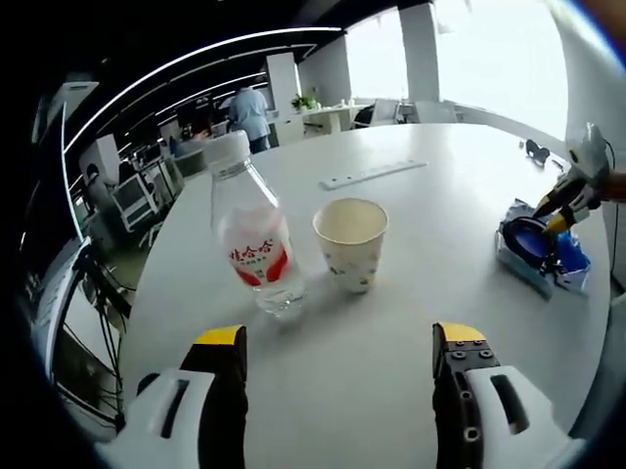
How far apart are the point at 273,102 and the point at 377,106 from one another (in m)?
3.88

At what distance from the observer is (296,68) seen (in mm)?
4311

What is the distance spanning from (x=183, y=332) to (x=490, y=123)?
8.994 ft

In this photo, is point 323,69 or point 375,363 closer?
point 375,363

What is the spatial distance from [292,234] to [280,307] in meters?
0.15

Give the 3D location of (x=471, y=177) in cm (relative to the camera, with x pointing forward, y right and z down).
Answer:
(41.5, 34.5, -15.6)

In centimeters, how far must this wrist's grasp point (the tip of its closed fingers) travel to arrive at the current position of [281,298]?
6.6

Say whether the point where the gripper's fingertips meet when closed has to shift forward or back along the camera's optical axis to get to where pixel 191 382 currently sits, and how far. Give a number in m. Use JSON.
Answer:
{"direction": "back", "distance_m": 0.076}

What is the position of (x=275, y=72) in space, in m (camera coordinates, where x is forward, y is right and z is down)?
(3.894, -1.498, -4.319)

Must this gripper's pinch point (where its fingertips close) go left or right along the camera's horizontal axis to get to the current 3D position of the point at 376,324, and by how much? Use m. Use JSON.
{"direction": "right", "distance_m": 0.044}

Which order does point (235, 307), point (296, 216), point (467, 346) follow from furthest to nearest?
1. point (296, 216)
2. point (235, 307)
3. point (467, 346)

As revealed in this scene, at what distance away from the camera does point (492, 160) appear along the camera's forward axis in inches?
20.23

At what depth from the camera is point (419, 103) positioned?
1.20 metres

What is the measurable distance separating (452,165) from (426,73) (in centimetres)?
269.1

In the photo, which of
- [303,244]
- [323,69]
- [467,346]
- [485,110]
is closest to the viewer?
[467,346]

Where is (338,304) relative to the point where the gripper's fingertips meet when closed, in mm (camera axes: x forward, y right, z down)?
(86, 9, 17)

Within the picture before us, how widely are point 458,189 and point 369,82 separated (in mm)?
3899

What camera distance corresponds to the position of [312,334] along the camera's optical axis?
18.6cm

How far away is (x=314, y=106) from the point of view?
2917 mm

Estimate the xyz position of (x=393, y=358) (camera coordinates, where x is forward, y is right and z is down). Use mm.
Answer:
(156, 53, 105)

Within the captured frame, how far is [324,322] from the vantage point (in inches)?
7.69

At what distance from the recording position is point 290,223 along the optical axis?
0.34 meters

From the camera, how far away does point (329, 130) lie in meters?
3.72

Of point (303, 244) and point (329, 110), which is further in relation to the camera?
point (329, 110)

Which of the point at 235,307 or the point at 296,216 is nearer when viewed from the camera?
the point at 235,307

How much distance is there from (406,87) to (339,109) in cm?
114.7

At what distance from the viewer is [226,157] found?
0.346 feet
